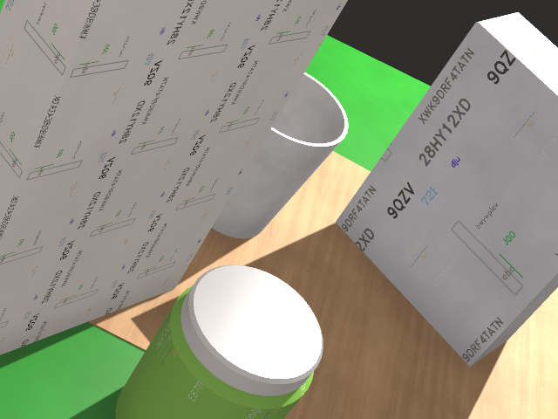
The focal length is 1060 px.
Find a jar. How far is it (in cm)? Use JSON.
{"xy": [227, 352], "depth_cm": 55.6}
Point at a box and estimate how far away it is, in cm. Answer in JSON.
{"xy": [472, 190], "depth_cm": 77.5}
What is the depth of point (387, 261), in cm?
84.2
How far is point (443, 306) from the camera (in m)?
0.818
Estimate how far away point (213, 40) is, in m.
0.520
